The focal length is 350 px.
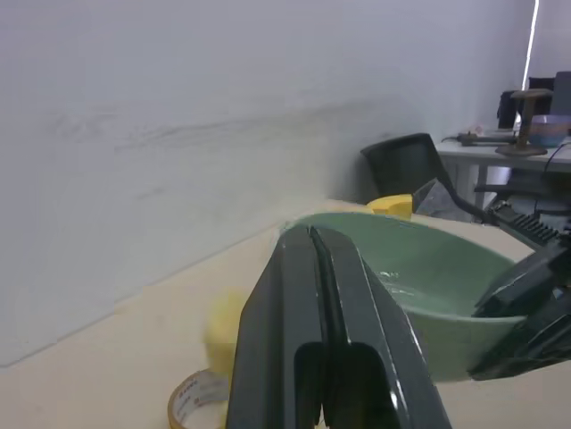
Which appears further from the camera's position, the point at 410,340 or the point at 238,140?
the point at 238,140

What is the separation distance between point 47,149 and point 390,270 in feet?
1.66

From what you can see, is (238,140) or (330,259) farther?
(238,140)

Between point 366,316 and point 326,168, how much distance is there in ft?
3.18

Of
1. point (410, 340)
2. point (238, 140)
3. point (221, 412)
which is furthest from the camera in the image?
point (238, 140)

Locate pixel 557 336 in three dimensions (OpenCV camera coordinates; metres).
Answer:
(0.125, 0.056, 0.157)

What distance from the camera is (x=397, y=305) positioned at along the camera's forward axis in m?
0.07

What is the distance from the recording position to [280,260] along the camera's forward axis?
0.07 metres

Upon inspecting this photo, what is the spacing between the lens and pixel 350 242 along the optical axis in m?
0.08

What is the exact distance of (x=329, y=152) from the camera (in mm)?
1007

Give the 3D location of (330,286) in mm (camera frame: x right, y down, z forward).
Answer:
(9, 14, 67)

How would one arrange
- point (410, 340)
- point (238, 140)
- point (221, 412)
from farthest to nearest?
point (238, 140) → point (221, 412) → point (410, 340)

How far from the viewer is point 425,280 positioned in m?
0.26

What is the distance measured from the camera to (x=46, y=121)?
50.2cm

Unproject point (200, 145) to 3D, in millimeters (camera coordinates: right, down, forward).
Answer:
(-162, -136, 696)

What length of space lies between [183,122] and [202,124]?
4.3 cm

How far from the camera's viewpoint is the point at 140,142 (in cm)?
60.9

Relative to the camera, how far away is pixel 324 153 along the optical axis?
38.99 inches

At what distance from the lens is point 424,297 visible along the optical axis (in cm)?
24.5

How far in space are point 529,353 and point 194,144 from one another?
2.070ft

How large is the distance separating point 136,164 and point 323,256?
1.981 ft

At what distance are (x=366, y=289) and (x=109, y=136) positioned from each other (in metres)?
0.60
